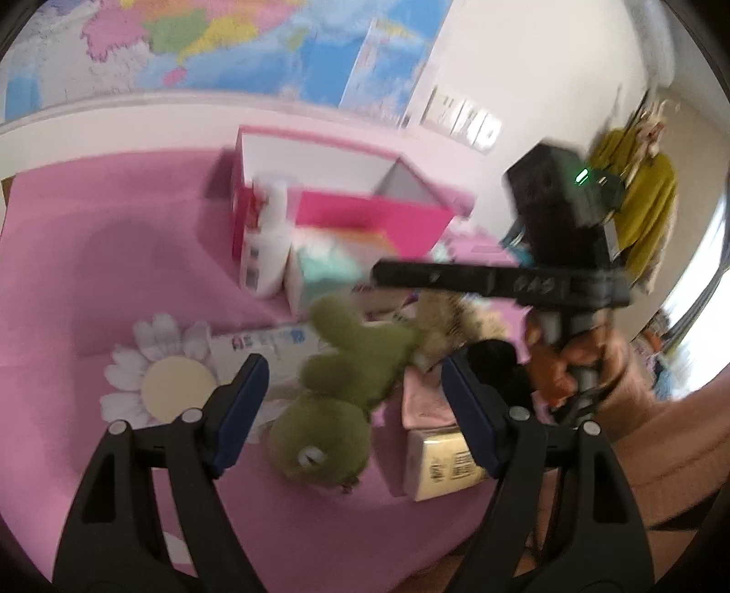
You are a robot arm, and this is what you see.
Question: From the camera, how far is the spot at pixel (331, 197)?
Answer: The estimated depth of the spot at pixel (331, 197) from the camera is 0.272 m.

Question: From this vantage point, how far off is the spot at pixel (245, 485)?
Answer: The range from the camera to the spot at pixel (245, 485) is 0.137 m.

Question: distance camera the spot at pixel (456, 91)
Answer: The estimated depth of the spot at pixel (456, 91) from the camera is 0.444 m.

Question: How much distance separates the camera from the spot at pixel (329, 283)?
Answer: Seen from the camera, the spot at pixel (329, 283) lies at a depth of 0.236 m.

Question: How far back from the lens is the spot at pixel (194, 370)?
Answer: From the viewpoint of this photo, the spot at pixel (194, 370) is 0.182 m away.

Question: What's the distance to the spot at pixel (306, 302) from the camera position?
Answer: The distance between the lens and the spot at pixel (306, 302) is 0.239 m.

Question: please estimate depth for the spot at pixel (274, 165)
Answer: Along the camera's viewing axis, the spot at pixel (274, 165) is 0.389 m out.

